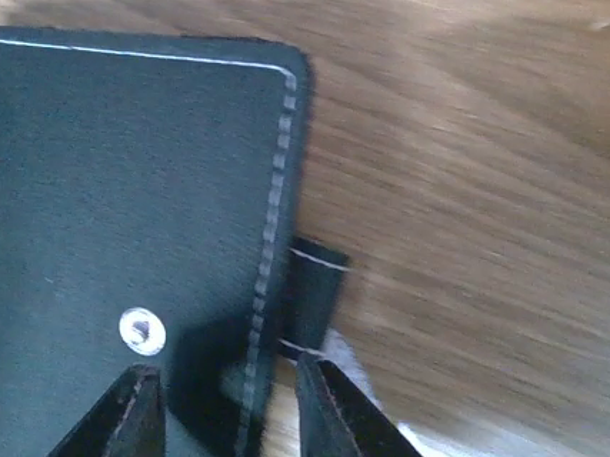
The gripper is lined up with the card holder at pixel (130, 179) once it moves 18 mm to the left and 31 mm up.
In the gripper's forward direction, the gap from the tips to the card holder at pixel (130, 179) measures 22 mm.
